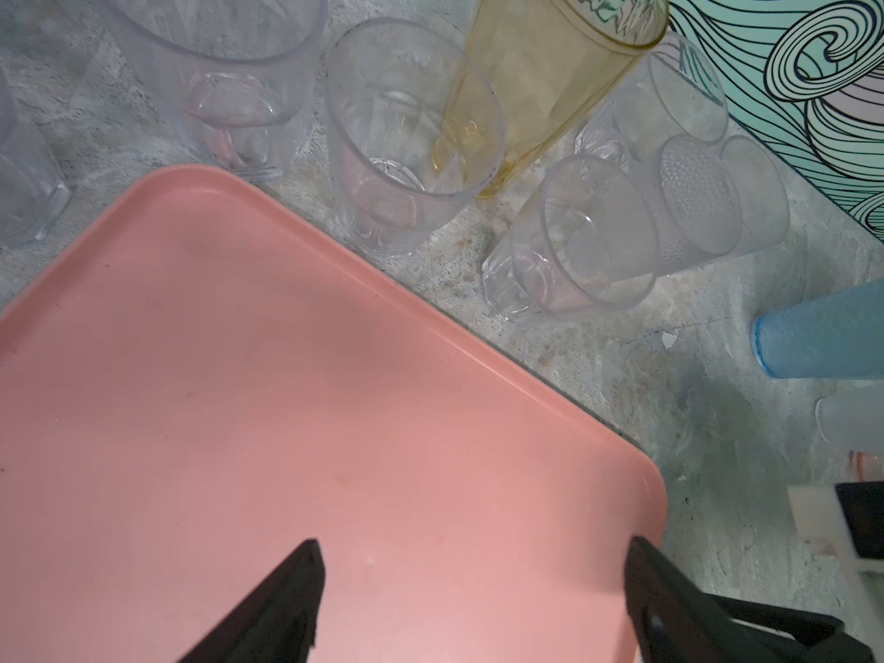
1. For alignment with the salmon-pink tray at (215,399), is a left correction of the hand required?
yes
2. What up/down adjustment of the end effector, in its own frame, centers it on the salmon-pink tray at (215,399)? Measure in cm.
down 2.3
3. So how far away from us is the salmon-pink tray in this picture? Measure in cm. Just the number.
18.8
